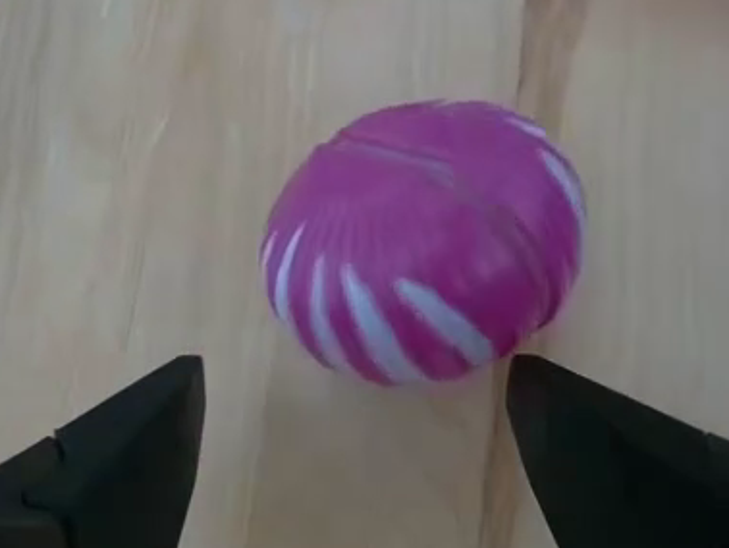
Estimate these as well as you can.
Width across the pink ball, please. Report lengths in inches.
Around 1.9 in, I'd say.
